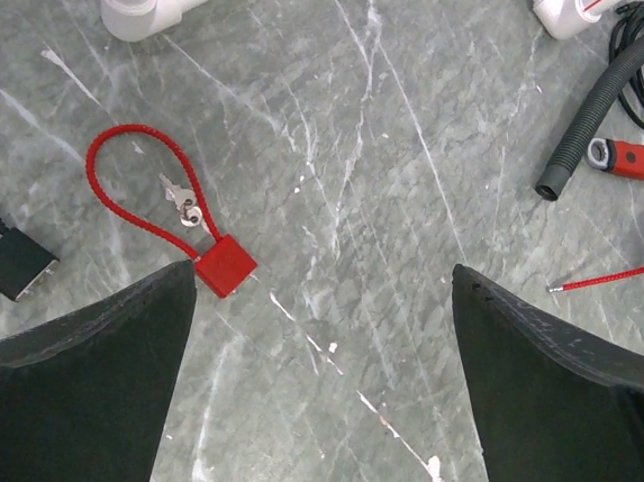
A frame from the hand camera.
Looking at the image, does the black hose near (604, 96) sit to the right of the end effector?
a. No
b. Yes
b.
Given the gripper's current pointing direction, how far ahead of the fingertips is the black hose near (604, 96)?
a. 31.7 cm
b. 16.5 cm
a.
